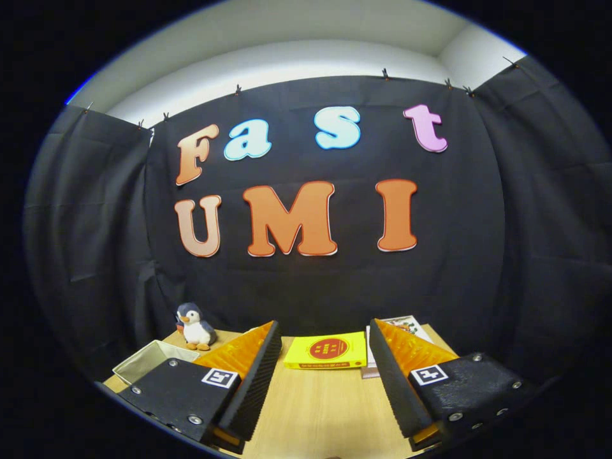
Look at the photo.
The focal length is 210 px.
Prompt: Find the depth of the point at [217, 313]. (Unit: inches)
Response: The point at [217, 313] sits about 38 inches away.

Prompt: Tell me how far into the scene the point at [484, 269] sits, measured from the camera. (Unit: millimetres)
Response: Roughly 630 millimetres from the viewpoint.

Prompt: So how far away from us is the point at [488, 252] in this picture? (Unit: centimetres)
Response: Roughly 62 centimetres.

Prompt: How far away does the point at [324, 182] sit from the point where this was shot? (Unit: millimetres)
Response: Its depth is about 774 millimetres.

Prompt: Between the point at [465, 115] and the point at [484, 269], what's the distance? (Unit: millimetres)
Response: Somewhere around 801 millimetres.

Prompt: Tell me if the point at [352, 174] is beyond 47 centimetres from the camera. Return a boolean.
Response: true

